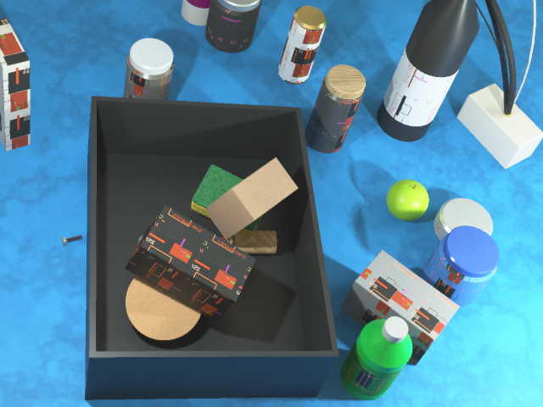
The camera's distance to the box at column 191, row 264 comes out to 3.9 feet.
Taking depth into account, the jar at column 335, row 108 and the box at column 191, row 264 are 1.2 feet apart.
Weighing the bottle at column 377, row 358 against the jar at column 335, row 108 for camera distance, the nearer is the bottle.
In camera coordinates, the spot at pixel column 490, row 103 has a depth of 5.1 feet.
